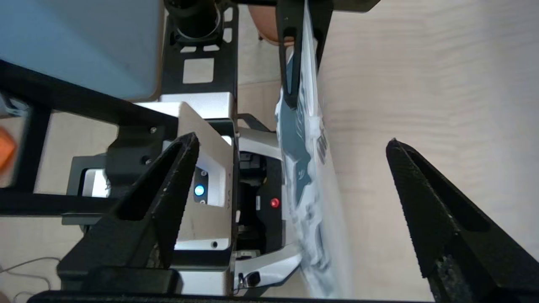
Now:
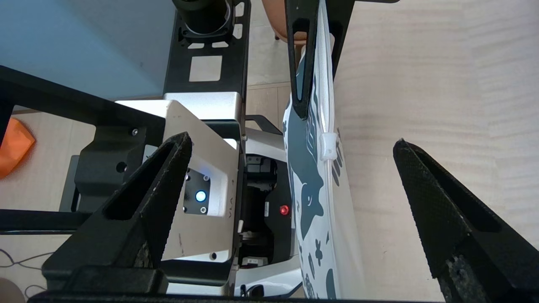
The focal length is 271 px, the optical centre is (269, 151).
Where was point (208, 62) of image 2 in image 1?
[200, 65]
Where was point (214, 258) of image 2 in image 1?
[215, 246]
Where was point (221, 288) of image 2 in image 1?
[223, 273]
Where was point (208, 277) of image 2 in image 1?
[210, 264]
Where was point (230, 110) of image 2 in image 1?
[224, 109]
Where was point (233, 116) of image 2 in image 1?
[227, 115]
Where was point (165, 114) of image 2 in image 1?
[177, 114]
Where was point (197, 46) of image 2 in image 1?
[189, 50]
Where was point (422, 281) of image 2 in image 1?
[399, 246]
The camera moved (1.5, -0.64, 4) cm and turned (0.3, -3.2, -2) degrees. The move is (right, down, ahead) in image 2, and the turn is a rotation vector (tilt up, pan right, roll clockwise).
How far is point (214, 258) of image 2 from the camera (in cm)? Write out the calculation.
Match in image 1: (215, 246)
Lens distortion: small
Without the rotation = (215, 246) rotated by (-0.3, 3.2, 2) degrees = (227, 245)
Shift in x = 227 - 214 = 13 px
Pixels from centre = 227 - 269 = -42 px
Depth = (focal length × move right - pixels from centre × move ahead) / shift = (271 × 1.5 - (-42) × 4) / 13 = (406.5 - (-168)) / 13 = 574.5 / 13 = 44.2 cm
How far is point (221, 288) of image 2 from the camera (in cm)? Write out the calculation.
Match in image 1: (223, 273)
Lens distortion: small
Without the rotation = (223, 273) rotated by (-0.3, 3.2, 2) degrees = (234, 272)
Shift in y = 272 - 288 = -16 px
Pixels from centre = 272 - 151 = 121 px
Depth = (focal length × move down - pixels from centre × move ahead) / shift = (271 × (-0.64) - 121 × 4) / (-16) = (-173.44 - 484) / (-16) = -657.44 / (-16) = 41.1 cm
